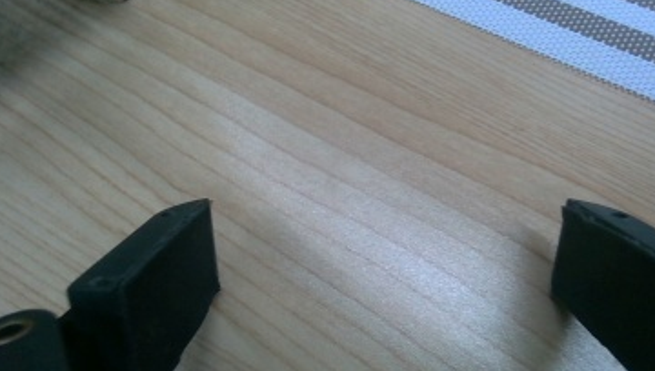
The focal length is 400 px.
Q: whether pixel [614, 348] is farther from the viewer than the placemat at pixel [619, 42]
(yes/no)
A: No
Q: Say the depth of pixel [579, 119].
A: 11.4 cm
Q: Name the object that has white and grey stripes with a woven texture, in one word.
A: Placemat
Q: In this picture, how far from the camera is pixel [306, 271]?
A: 10.2 cm
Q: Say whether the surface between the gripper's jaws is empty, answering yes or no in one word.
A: Yes
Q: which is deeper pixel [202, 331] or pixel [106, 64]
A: Pixel [106, 64]
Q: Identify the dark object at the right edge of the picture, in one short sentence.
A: It is one of the gripper's black fingers.
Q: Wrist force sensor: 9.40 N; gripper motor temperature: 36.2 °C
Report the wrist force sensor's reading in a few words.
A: 9.40 N
